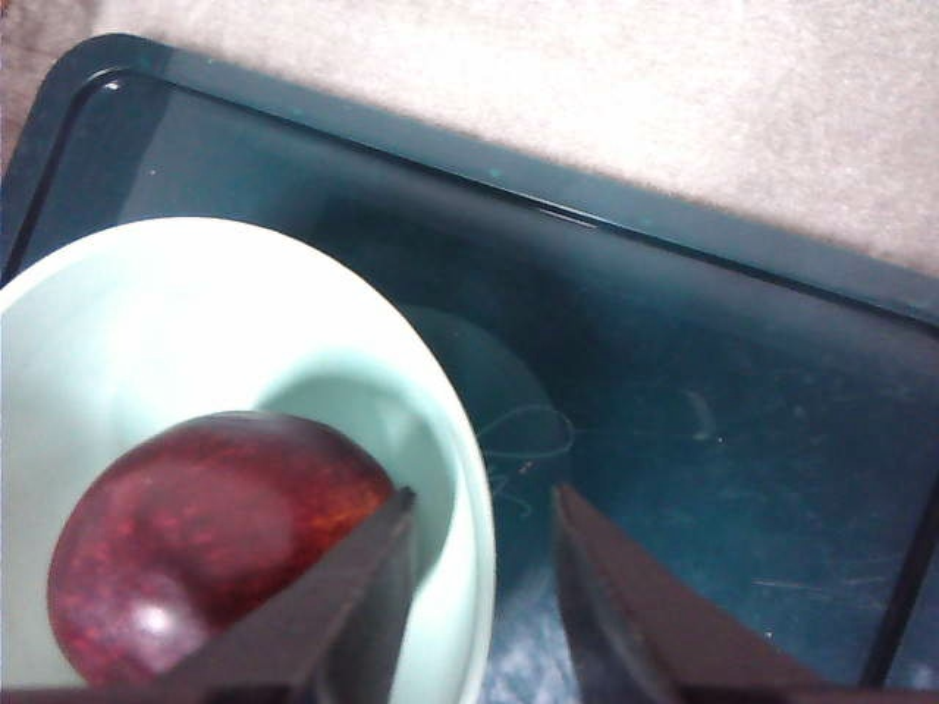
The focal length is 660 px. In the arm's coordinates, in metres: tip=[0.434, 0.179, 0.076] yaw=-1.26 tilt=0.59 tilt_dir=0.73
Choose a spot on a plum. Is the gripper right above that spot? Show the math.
Plum: at (207, 544)
Going straight down, the gripper lands at: (486, 508)
Error right in the picture ~ -0.039 m
Error up in the picture ~ -0.004 m
Picture right, in the arm's axes = (cos(yaw), sin(yaw)) = (cos(-1.26), sin(-1.26)) = (0.306, -0.952)
Picture up, in the arm's axes = (-sin(yaw), cos(yaw)) = (0.952, 0.306)
Move = error right * picture right + error up * picture up = -0.039 * (0.306, -0.952) + (-0.004) * (0.952, 0.306) = (-0.016, 0.036) m
Target = tip + move = (0.434, 0.179) + (-0.016, 0.036) = (0.418, 0.215) m
Distance to move = sqrt((-0.016)**2 + 0.036**2) = 0.039 m
Lined up (within 0.02 m)? 0.039 >= 0.02, so no
